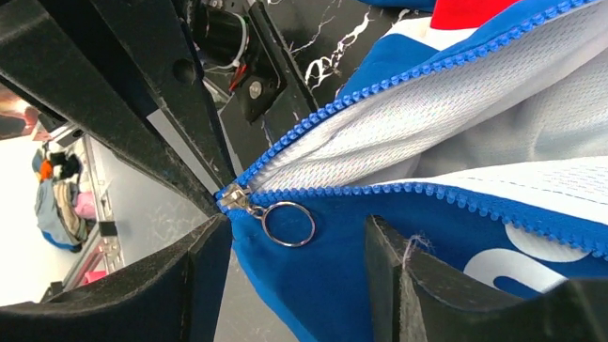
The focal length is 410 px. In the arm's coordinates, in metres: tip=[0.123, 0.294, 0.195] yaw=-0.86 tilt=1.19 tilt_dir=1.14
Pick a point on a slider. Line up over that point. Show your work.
Slider: at (234, 198)
Going straight down, the gripper lands at: (315, 222)
Offset right in the image ~ -0.023 m
Offset up in the image ~ 0.010 m
Image right, in the arm's axes = (cos(yaw), sin(yaw)) = (cos(-0.86), sin(-0.86)) = (0.652, -0.758)
Image up, in the arm's axes = (-sin(yaw), cos(yaw)) = (0.758, 0.652)
Move = offset right * image right + offset up * image up = -0.023 * (0.652, -0.758) + 0.010 * (0.758, 0.652) = (-0.007, 0.024) m
Goal = tip + move = (0.123, 0.294) + (-0.007, 0.024) = (0.116, 0.318) m
Length of the move = sqrt((-0.007)**2 + 0.024**2) = 0.025 m
Lined up already (within 0.02 m)? 0.025 >= 0.02, so no
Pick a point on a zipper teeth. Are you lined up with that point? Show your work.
Zipper teeth: at (484, 49)
Going straight down, the gripper lands at: (315, 222)
Offset right in the image ~ 0.063 m
Offset up in the image ~ 0.054 m
Image right, in the arm's axes = (cos(yaw), sin(yaw)) = (cos(-0.86), sin(-0.86)) = (0.652, -0.758)
Image up, in the arm's axes = (-sin(yaw), cos(yaw)) = (0.758, 0.652)
Move = offset right * image right + offset up * image up = 0.063 * (0.652, -0.758) + 0.054 * (0.758, 0.652) = (0.082, -0.013) m
Goal = tip + move = (0.123, 0.294) + (0.082, -0.013) = (0.205, 0.281) m
Length of the move = sqrt(0.082**2 + (-0.013)**2) = 0.083 m
Lined up (within 0.02 m)? 0.083 >= 0.02, so no
